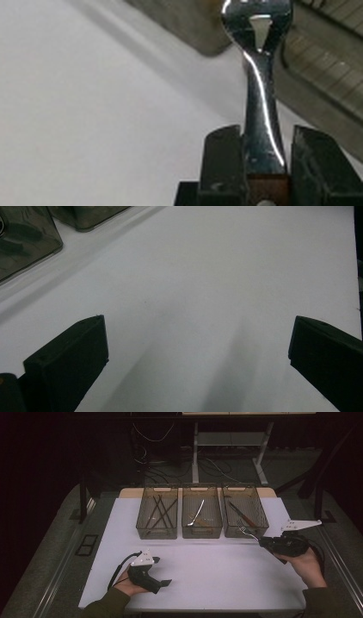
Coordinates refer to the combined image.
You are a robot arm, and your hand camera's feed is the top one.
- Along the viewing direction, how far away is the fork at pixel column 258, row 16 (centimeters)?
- About 11.7 centimeters
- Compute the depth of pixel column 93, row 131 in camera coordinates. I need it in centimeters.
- About 24.7 centimeters
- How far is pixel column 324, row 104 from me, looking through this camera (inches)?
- About 7.9 inches
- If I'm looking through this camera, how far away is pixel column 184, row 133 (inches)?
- About 9.3 inches
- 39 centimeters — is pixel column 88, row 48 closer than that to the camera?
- Yep
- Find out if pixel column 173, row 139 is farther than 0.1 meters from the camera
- Yep
